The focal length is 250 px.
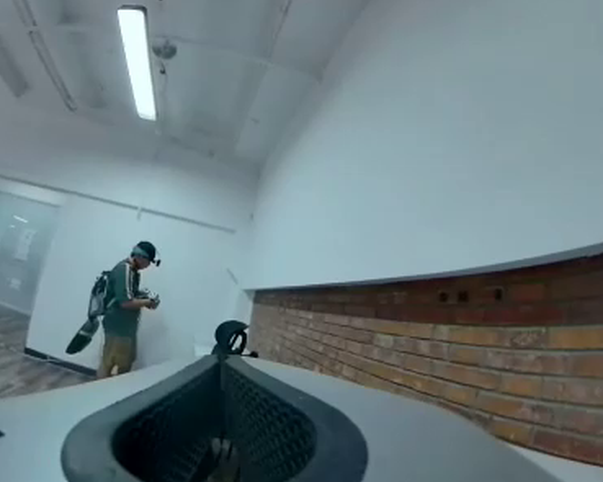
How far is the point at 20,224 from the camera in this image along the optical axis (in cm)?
177.5

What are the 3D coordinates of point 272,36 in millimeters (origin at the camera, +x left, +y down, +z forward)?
(134, -1590, 1607)

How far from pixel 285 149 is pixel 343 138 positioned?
1.153 metres

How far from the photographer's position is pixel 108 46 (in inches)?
60.35

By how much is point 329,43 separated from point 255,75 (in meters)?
0.779

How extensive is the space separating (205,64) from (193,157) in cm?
132.3

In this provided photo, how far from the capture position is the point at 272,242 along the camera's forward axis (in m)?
2.211

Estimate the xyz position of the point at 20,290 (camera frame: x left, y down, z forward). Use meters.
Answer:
(3.225, 0.637, 1.680)

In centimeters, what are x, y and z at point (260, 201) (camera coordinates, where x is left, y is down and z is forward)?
(48.2, -47.6, 294.6)

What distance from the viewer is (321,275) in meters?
1.335

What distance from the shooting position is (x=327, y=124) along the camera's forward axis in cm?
162.7

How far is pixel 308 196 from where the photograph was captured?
66.93 inches

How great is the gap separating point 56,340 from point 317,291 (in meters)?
2.913

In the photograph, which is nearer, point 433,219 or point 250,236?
point 433,219

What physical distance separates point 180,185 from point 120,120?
1.307 metres

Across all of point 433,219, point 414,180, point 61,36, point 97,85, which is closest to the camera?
point 433,219

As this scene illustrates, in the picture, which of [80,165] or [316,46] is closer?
[316,46]

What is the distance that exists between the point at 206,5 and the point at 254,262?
2394mm

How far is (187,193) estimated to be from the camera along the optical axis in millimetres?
2819

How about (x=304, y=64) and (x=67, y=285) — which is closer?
(x=304, y=64)

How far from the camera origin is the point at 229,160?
3.154 meters

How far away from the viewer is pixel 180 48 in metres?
1.684

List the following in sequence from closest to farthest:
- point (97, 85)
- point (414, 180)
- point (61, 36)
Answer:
point (414, 180) → point (61, 36) → point (97, 85)
